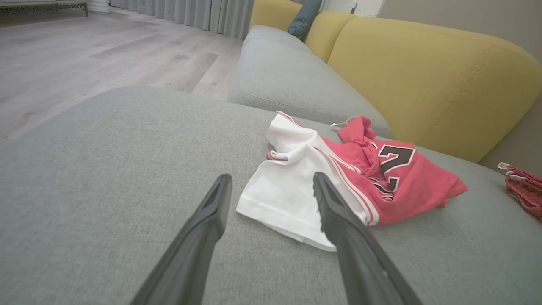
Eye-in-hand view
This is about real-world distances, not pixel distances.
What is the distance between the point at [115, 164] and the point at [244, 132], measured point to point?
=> About 17.2 cm, straight-line.
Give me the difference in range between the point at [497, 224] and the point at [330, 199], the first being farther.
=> By about 21.6 cm.
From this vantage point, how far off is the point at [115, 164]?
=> Depth: 21.8 cm.
